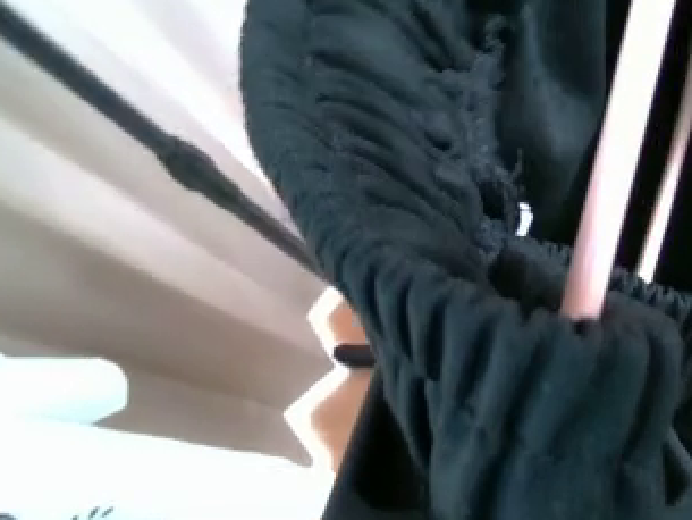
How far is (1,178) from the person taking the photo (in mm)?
799

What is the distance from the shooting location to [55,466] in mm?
606

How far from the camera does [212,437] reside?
1.154 meters

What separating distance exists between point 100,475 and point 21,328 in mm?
268

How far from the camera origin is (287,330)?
1.262m

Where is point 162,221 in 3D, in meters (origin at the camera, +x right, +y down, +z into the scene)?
(-0.234, -0.048, 0.985)

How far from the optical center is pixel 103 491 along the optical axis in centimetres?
63.3

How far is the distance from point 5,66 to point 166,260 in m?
0.322

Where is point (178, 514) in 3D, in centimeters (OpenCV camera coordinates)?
(-16.4, 24.9, 72.1)

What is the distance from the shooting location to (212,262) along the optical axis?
42.56 inches

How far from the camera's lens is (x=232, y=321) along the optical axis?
1.142m

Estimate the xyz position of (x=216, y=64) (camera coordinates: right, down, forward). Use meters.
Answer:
(-0.166, -0.255, 1.011)

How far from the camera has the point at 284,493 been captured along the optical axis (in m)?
0.895

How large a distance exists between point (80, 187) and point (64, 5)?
19.1 cm

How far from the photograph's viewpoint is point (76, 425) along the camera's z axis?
0.675m
